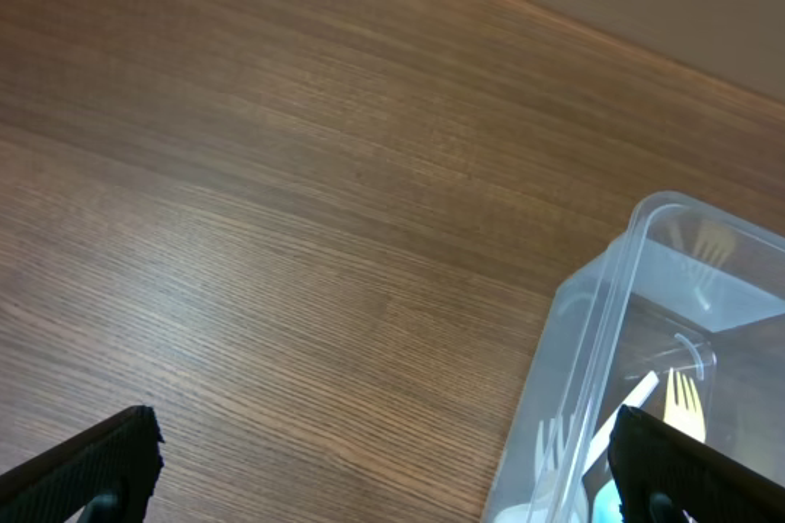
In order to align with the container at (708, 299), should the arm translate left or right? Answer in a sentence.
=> To bring the tool in line with the container at (708, 299), nudge it right.
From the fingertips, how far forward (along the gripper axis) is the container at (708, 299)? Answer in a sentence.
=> For the fingertips to be even with the container at (708, 299), the arm must advance 0.165m.
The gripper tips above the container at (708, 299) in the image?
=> No.
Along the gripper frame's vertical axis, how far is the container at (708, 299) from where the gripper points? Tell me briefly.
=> You'd move 0.067m down.
